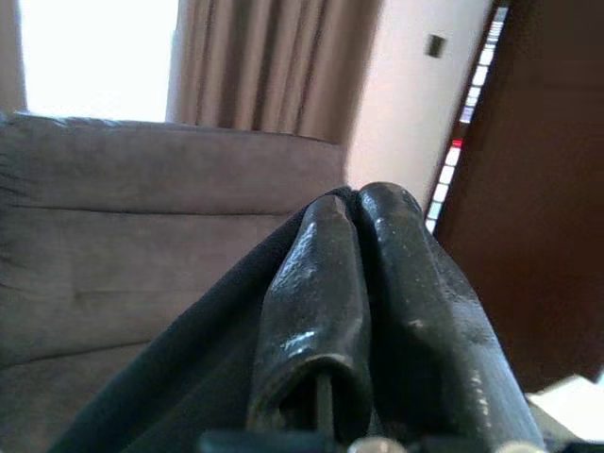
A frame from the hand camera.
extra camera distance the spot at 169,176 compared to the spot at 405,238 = 81.4 centimeters
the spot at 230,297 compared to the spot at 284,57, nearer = The spot at 230,297
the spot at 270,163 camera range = 95.0 centimeters
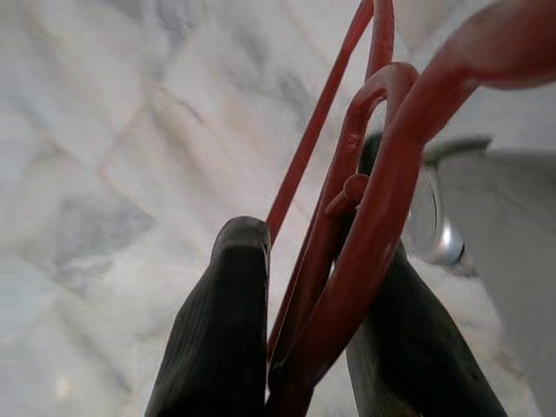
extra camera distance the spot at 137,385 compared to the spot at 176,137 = 16.1 centimeters
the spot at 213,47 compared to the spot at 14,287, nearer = The spot at 213,47
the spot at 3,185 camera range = 70.8 centimeters
